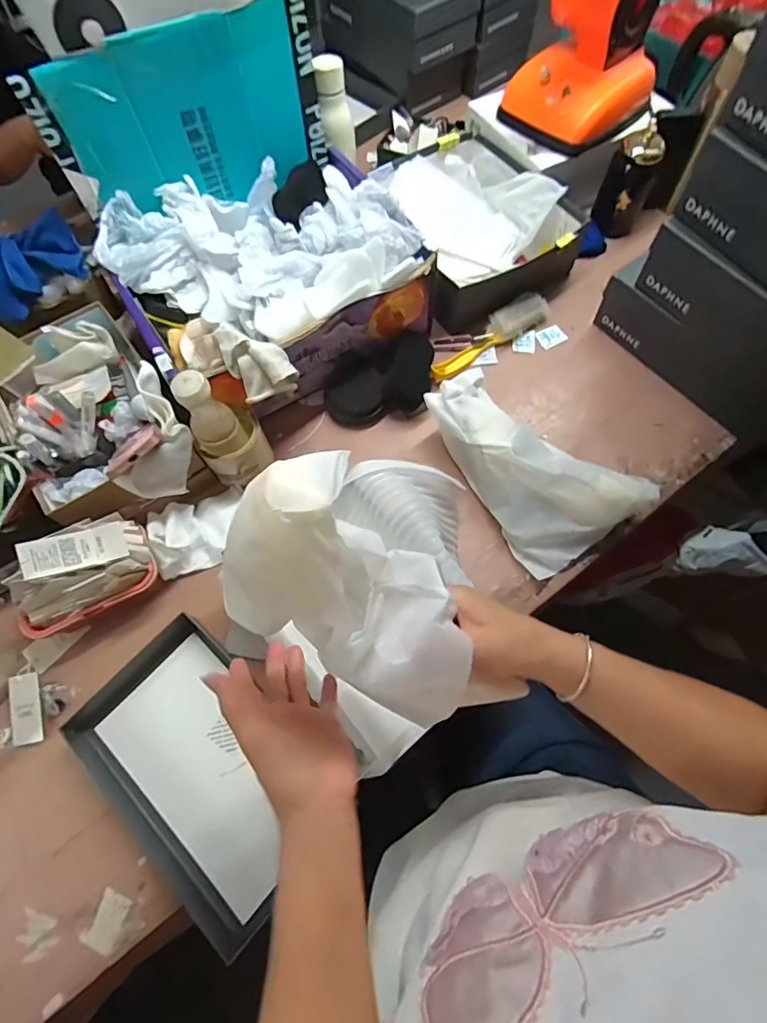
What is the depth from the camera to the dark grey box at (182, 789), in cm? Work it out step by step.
Opposite edges: (104, 685), (268, 920)
Real span across the line of sight ≈ 32.3 cm
Span in pixels = √((268 − 104)² + (920 − 685)²) = 287 px
Focal length ≈ 490 px
Distance from the camera = focal length × real span / span in pixels = 490 × 32.3 / 287 = 55.1 cm
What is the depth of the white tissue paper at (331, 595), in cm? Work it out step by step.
Opposite edges: (366, 461), (366, 779)
Real span across the line of sight ≈ 22.3 cm
Span in pixels = 779 − 461 = 318 px
Distance from the camera = focal length × real span / span in pixels = 490 × 22.3 / 318 = 34.4 cm
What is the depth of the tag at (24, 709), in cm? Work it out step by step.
Opposite edges: (24, 673), (28, 745)
Real span across the line of sight ≈ 8.7 cm
Span in pixels = √((28 − 24)² + (745 − 673)²) = 72 px
Distance from the camera = focal length × real span / span in pixels = 490 × 8.7 / 72 = 59.2 cm
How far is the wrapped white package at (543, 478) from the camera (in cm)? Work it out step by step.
Opposite edges: (472, 368), (593, 546)
Real span across the line of sight ≈ 28.6 cm
Span in pixels = √((593 − 472)² + (546 − 368)²) = 215 px
Distance from the camera = focal length × real span / span in pixels = 490 × 28.6 / 215 = 65.2 cm
